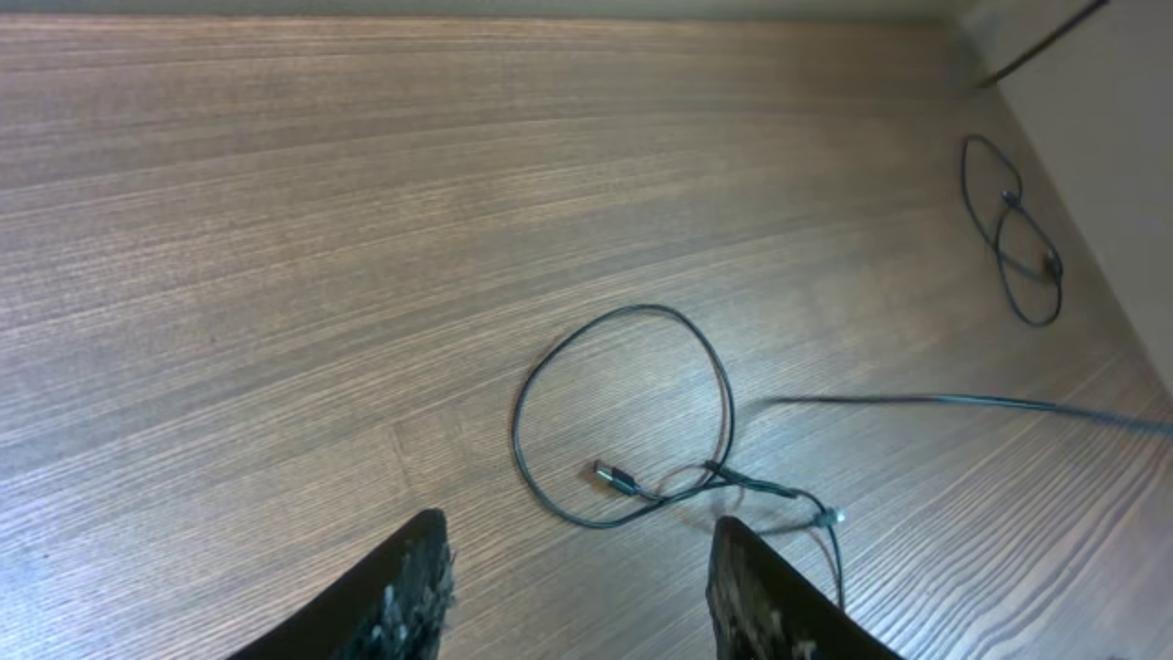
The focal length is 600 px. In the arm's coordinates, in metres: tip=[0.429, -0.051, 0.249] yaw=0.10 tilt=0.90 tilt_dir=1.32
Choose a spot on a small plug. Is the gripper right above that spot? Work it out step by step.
Small plug: pixel (613, 475)
Where the gripper would land: (389, 553)
Gap right in the picture ≈ 0.135 m
Gap up in the picture ≈ 0.050 m
Picture right, in the arm's axes = (cos(yaw), sin(yaw)) = (cos(0.10), sin(0.10)) = (0.995, 0.100)
Picture up, in the arm's axes = (-sin(yaw), cos(yaw)) = (-0.100, 0.995)
Move = gap right * picture right + gap up * picture up = 0.135 * (0.995, 0.100) + 0.050 * (-0.100, 0.995) = (0.129, 0.063) m
New position = tip + move = (0.429, -0.051) + (0.129, 0.063) = (0.558, 0.012) m
Length of the move = sqrt(0.129^2 + 0.063^2) = 0.144 m
Lined up (within 0.02 m)? 0.144 >= 0.02, so no
